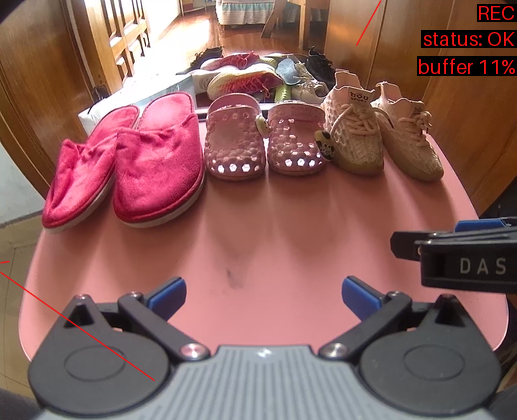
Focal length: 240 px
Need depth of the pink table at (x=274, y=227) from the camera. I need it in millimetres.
226

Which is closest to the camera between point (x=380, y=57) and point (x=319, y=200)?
point (x=319, y=200)

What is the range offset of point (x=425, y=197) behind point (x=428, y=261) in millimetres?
156

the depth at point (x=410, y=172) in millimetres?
258

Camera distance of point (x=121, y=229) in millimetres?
226

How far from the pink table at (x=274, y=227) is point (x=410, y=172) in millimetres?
190

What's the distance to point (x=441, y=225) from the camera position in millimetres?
225

